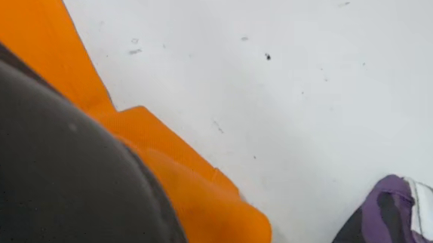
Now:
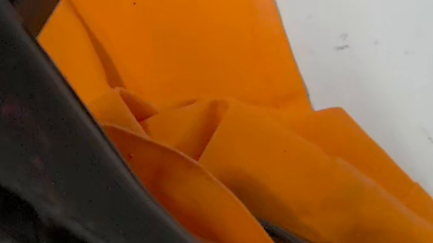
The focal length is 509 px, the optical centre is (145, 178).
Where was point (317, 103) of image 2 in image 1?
[120, 104]
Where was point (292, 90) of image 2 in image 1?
[95, 94]
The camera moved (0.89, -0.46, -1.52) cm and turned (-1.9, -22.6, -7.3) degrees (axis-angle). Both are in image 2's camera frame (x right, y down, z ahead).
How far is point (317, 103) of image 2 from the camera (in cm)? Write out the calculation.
In image 1: (120, 104)
Lens distortion: small, but non-square pixels can throw off triangulation
Estimated depth ≈ 35.5 cm
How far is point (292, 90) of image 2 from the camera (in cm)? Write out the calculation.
In image 1: (95, 94)
Lens distortion: small, but non-square pixels can throw off triangulation
Estimated depth ≈ 35.7 cm
